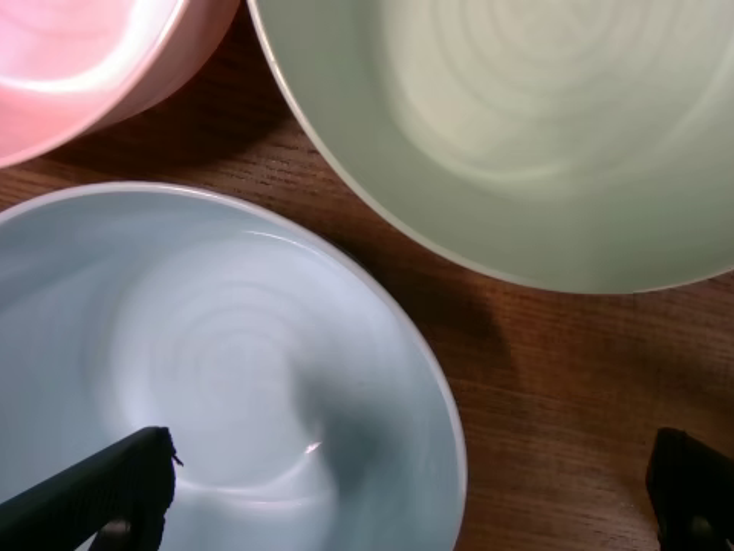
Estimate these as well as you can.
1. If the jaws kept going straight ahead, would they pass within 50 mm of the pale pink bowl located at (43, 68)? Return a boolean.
False
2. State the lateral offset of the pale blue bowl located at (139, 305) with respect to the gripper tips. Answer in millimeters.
About 77 mm to the left.
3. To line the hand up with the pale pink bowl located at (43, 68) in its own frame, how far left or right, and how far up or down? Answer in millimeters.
It's 94 mm to the left and 65 mm up in the gripper's frame.
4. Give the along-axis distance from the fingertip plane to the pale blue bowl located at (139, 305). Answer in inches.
2.0 in ahead.
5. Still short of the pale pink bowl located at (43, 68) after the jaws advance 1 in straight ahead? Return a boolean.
True
